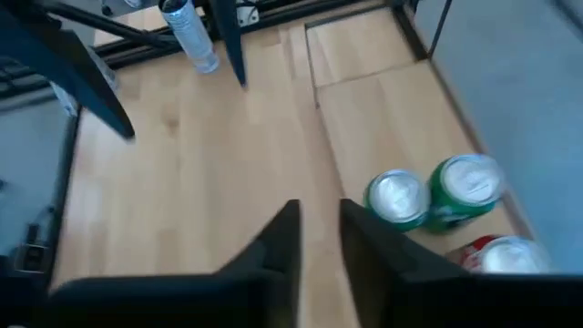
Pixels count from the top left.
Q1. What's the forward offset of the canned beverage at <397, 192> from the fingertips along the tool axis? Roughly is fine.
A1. 171 millimeters

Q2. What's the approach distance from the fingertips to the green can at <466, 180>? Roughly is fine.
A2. 168 millimeters

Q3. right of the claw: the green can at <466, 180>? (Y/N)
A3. Y

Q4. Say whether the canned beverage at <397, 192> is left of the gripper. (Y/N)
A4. N

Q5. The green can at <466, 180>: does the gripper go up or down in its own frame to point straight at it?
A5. down

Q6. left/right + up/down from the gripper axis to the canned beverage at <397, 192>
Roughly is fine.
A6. right 96 millimeters; down 75 millimeters

